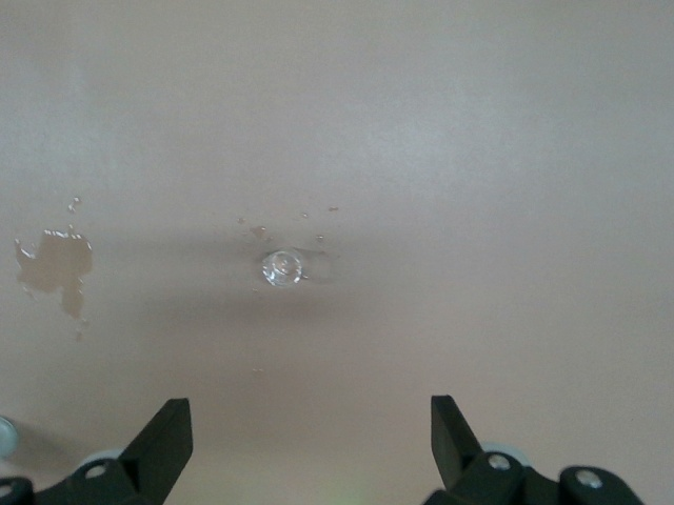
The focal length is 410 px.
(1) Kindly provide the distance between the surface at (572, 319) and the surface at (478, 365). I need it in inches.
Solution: 6.3
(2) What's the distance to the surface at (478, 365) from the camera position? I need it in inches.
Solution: 25.3
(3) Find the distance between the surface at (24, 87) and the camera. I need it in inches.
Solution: 22.9
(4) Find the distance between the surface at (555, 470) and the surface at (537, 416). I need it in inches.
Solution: 4.2
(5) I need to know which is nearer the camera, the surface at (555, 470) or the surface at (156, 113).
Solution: surface at (156, 113)
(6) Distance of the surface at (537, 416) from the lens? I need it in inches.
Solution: 25.8
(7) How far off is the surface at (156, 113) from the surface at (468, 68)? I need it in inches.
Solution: 17.7
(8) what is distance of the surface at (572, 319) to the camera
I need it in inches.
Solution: 24.8
